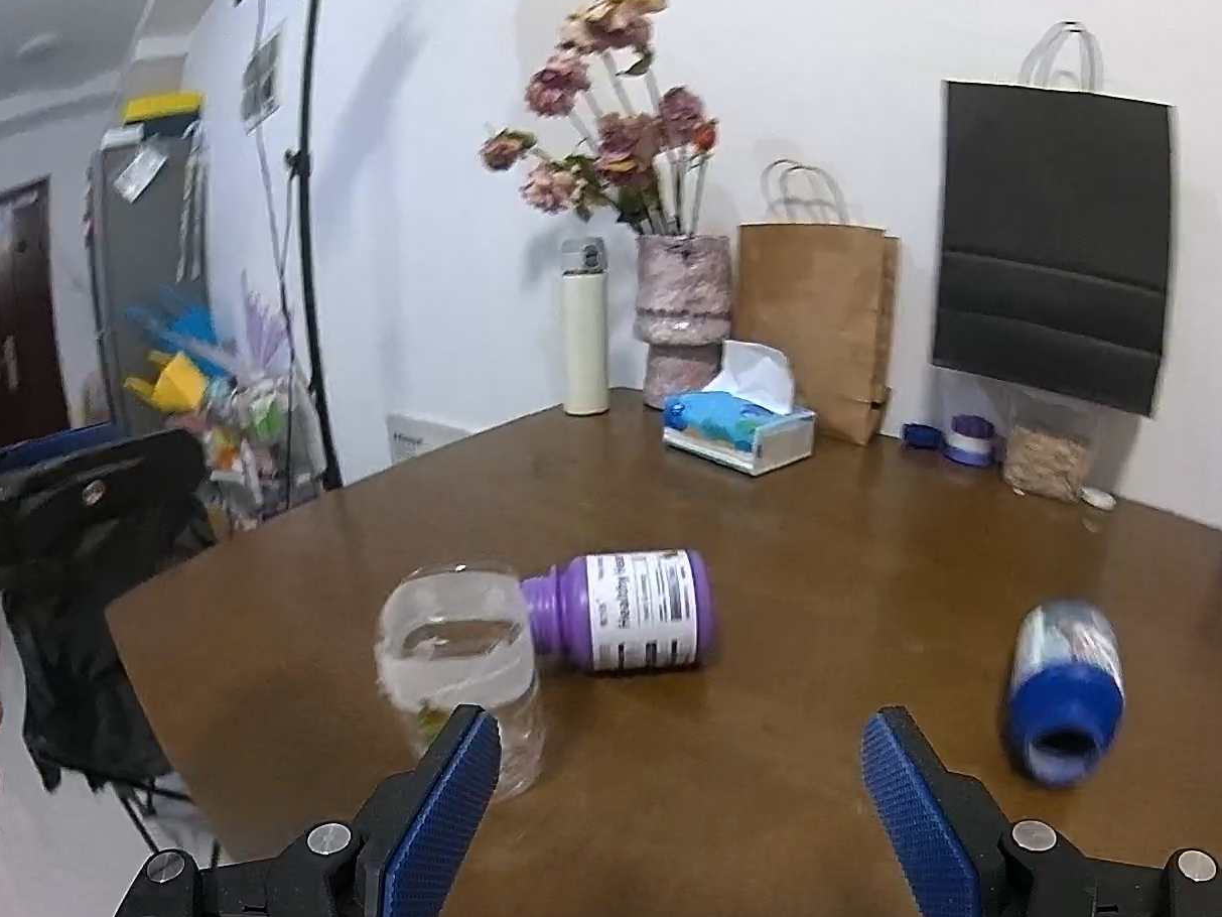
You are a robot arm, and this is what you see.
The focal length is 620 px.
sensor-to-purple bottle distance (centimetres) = 31.1
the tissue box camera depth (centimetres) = 60.7
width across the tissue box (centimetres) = 7.0
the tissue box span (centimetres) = 16.3
